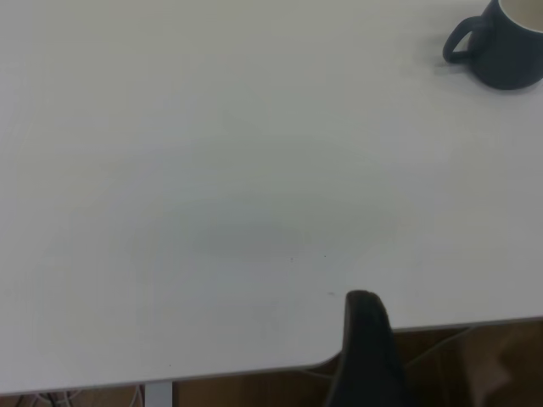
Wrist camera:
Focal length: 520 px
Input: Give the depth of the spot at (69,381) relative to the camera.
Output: 442 mm.
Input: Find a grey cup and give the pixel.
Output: (502,47)
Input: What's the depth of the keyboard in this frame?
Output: I don't see a keyboard.
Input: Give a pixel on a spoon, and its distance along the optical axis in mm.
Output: I don't see a spoon.
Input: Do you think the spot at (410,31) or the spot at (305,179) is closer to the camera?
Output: The spot at (305,179).
